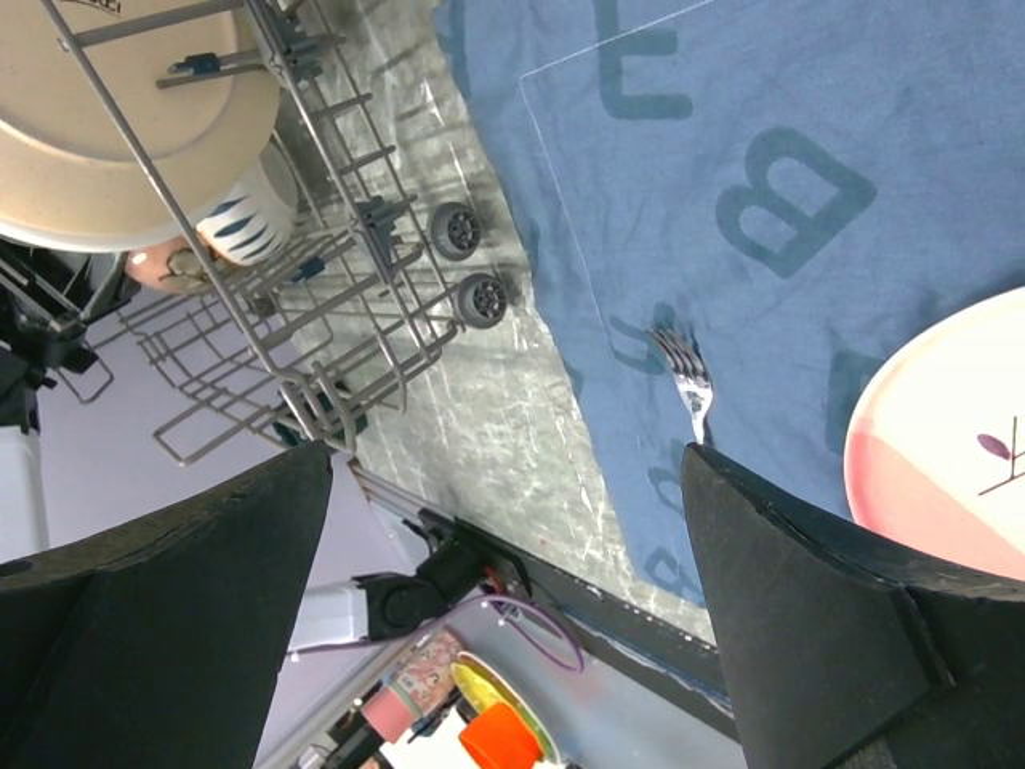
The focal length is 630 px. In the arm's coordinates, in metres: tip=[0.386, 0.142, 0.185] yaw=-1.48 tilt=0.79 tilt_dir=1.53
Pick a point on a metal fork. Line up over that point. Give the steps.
Metal fork: at (689, 369)
Spot straight below the gripper: (827, 211)
Gap right in the picture ≈ -0.040 m
Gap up in the picture ≈ -0.107 m
Picture right, in the arm's axes = (cos(yaw), sin(yaw)) = (cos(-1.48), sin(-1.48)) = (0.091, -0.996)
Picture up, in the arm's axes = (-sin(yaw), cos(yaw)) = (0.996, 0.091)
Move = gap right × picture right + gap up × picture up = -0.040 × (0.091, -0.996) + (-0.107) × (0.996, 0.091) = (-0.110, 0.030) m
New position = tip + move = (0.386, 0.142) + (-0.110, 0.030) = (0.276, 0.172) m
Distance to move = √((-0.110)² + 0.030²) = 0.114 m
Lined up before moving (within 0.02 m)? 0.114 ≥ 0.02, so no
